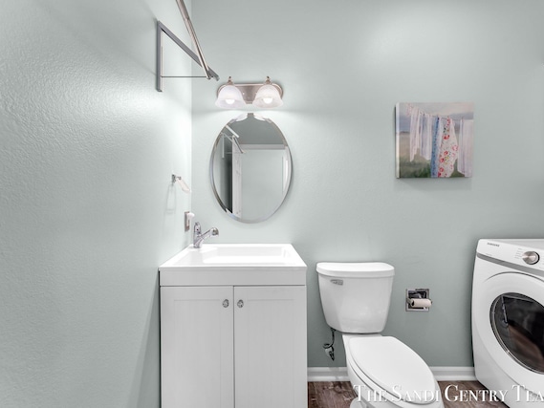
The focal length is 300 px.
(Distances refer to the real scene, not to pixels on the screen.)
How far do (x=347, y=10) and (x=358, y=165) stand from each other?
101 cm

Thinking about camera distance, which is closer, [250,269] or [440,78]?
[250,269]

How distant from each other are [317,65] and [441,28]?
0.83 metres

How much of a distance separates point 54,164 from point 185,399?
121 centimetres

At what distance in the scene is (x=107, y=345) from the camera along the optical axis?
94 cm

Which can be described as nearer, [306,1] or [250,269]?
[250,269]

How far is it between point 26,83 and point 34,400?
2.21 ft

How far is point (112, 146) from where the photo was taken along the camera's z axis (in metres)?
0.96

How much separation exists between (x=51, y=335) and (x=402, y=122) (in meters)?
2.02

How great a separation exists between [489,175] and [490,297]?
77 centimetres

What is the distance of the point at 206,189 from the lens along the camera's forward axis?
2022 millimetres

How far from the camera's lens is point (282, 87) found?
1.98 meters

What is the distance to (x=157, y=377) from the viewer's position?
4.44ft

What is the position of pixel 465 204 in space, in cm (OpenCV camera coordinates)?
(124, 0, 198)

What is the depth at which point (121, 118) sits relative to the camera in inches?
40.6

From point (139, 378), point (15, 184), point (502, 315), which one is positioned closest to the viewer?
point (15, 184)

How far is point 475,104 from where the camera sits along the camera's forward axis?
6.47ft

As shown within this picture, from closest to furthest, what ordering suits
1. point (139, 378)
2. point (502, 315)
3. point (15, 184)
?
point (15, 184), point (139, 378), point (502, 315)

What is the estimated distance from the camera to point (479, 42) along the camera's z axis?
1.98m

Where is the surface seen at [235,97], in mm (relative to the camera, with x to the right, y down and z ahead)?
(-219, -637, 1807)

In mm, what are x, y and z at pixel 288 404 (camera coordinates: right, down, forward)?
(74, 921, 1388)

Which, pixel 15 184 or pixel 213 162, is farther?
pixel 213 162

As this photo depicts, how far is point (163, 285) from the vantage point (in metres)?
1.39
